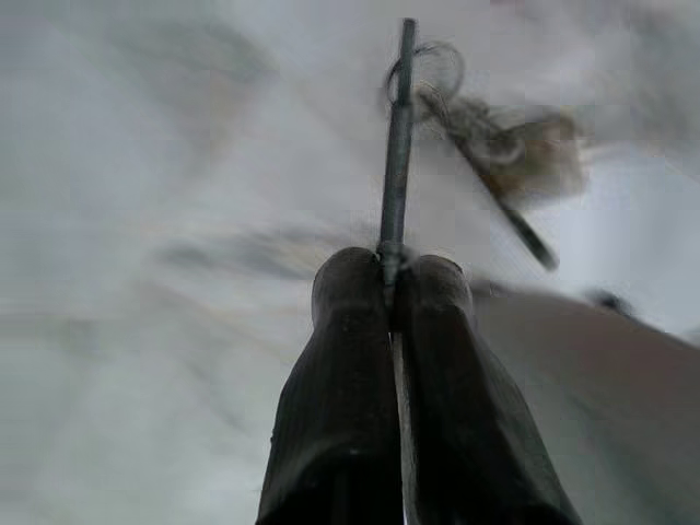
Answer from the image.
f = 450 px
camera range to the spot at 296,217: 25.3 inches
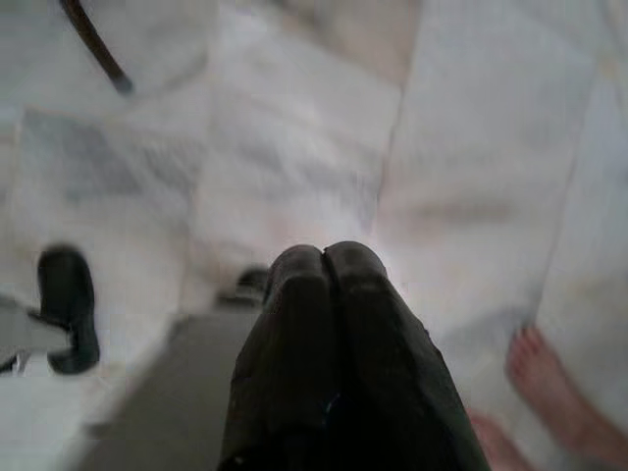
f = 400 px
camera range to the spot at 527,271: 25.9 inches
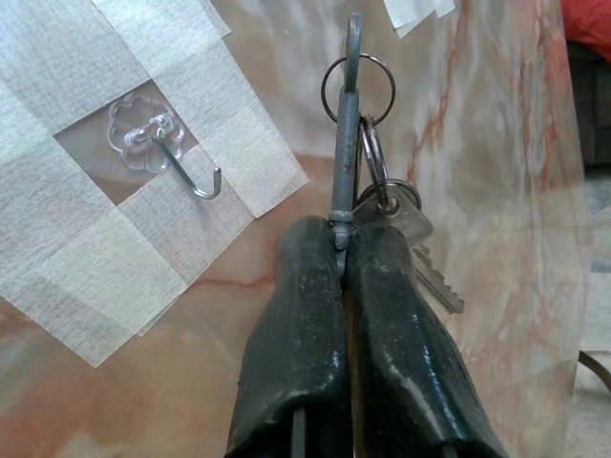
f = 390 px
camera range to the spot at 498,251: 12.7 inches
